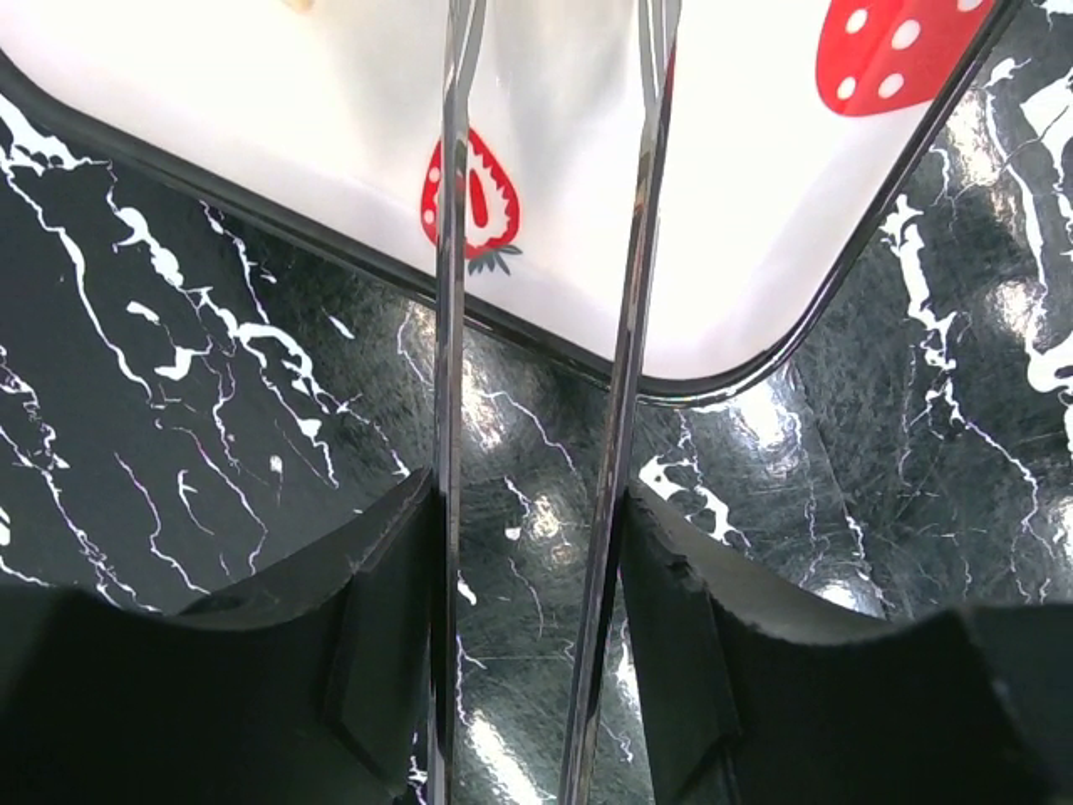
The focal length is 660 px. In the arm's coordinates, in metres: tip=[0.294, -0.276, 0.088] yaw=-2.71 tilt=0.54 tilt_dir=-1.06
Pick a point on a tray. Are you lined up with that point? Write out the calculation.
Tray: pixel (289, 113)
Going straight down, the gripper lands at: (543, 392)
Gap right in the image ~ -0.076 m
Gap up in the image ~ 0.087 m
Image right, in the arm's axes = (cos(yaw), sin(yaw)) = (cos(-2.71), sin(-2.71)) = (-0.908, -0.418)
Image up, in the arm's axes = (-sin(yaw), cos(yaw)) = (0.418, -0.908)
Move = gap right * image right + gap up * image up = -0.076 * (-0.908, -0.418) + 0.087 * (0.418, -0.908) = (0.105, -0.047) m
New position = tip + move = (0.294, -0.276) + (0.105, -0.047) = (0.399, -0.323) m
Length of the move = sqrt(0.105**2 + (-0.047)**2) = 0.115 m
Lined up (within 0.02 m)? 0.115 >= 0.02, so no
